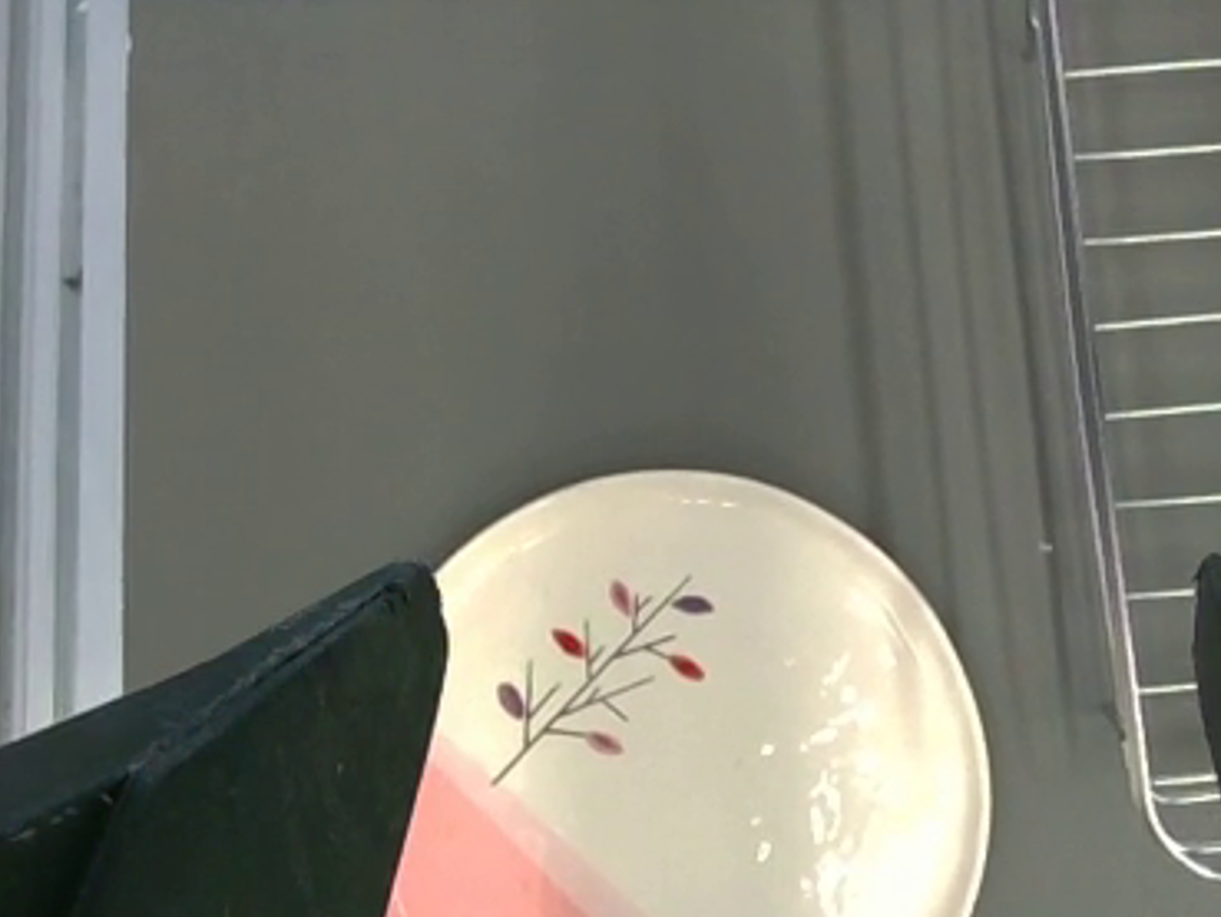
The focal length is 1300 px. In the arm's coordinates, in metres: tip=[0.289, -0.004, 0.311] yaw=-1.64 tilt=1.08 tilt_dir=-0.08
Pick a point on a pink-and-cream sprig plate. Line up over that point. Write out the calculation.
Pink-and-cream sprig plate: at (689, 839)
Going straight down, the gripper lands at: (808, 666)
Offset right in the image ≈ -0.039 m
Offset up in the image ≈ -0.055 m
Image right, in the arm's axes = (cos(yaw), sin(yaw)) = (cos(-1.64), sin(-1.64)) = (-0.069, -0.998)
Image up, in the arm's axes = (-sin(yaw), cos(yaw)) = (0.998, -0.069)
Move = offset right × image right + offset up × image up = -0.039 × (-0.069, -0.998) + (-0.055) × (0.998, -0.069) = (-0.052, 0.043) m
New position = tip + move = (0.289, -0.004) + (-0.052, 0.043) = (0.237, 0.039) m
Distance to move = √((-0.052)² + 0.043²) = 0.067 m
Lined up before the move (within 0.02 m)? 0.067 ≥ 0.02, so no
